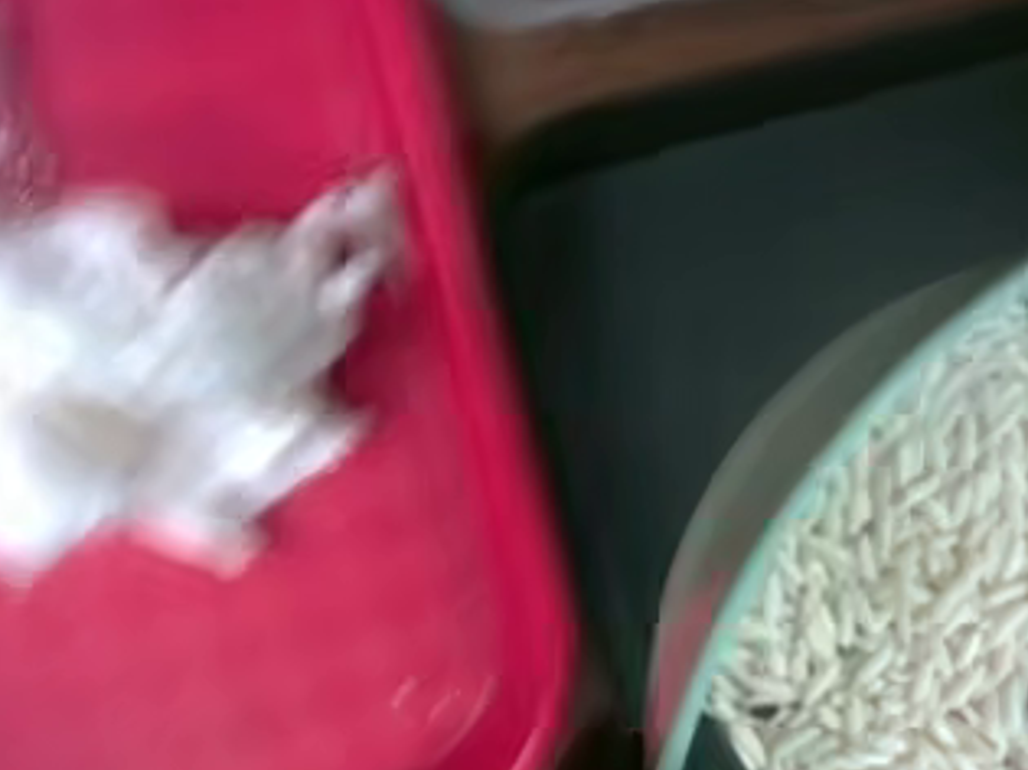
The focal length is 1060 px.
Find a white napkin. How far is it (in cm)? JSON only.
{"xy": [66, 363], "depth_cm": 18.4}
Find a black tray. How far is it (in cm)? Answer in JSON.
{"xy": [729, 210], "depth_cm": 24.3}
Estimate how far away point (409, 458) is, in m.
0.23
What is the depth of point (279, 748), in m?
0.24
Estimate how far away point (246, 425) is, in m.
0.20
